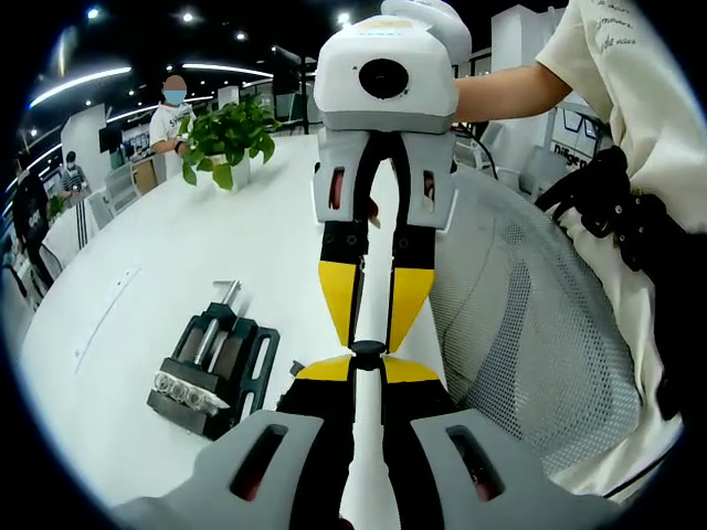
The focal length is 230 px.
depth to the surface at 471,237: 12.1 inches
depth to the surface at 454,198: 4.6 inches
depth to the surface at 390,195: 23.3 inches
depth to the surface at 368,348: 4.5 inches
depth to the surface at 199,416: 4.8 inches
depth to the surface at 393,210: 20.6 inches
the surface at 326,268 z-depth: 4.8 inches
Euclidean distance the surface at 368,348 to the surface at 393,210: 17.4 inches
